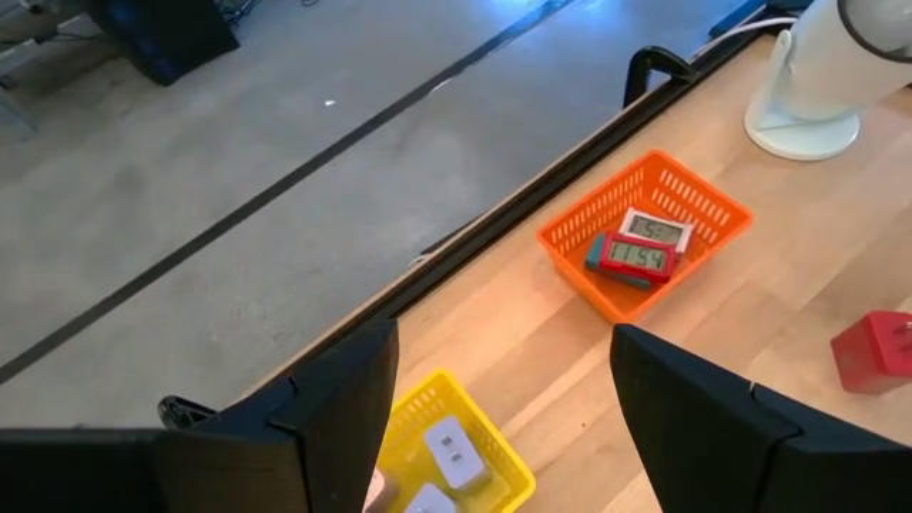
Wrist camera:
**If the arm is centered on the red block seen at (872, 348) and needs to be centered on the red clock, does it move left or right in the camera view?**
Left

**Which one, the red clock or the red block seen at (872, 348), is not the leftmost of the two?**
The red block

